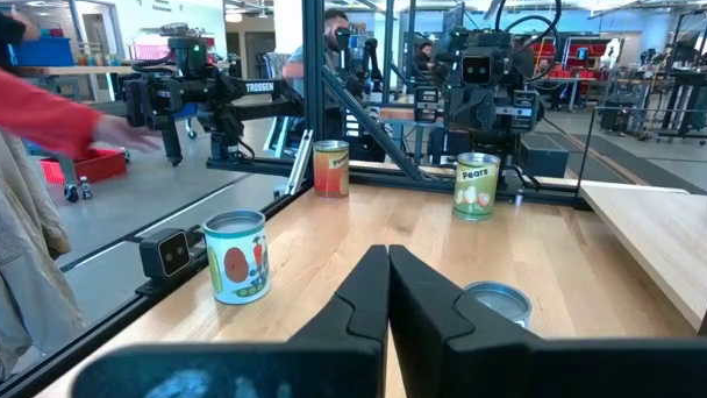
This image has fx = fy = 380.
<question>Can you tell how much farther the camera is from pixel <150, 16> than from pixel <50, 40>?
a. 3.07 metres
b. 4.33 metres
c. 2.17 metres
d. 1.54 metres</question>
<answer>d. 1.54 metres</answer>
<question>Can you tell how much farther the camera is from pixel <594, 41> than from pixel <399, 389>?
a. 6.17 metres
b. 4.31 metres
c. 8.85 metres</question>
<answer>b. 4.31 metres</answer>
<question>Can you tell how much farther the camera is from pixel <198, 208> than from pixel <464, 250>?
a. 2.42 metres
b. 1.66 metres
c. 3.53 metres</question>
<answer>a. 2.42 metres</answer>
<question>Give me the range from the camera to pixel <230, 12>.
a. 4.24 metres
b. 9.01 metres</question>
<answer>a. 4.24 metres</answer>
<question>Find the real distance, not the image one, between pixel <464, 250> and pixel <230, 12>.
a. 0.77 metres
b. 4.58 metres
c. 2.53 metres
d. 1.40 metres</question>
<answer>b. 4.58 metres</answer>
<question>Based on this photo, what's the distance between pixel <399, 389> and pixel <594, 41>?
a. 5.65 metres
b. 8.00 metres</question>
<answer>a. 5.65 metres</answer>
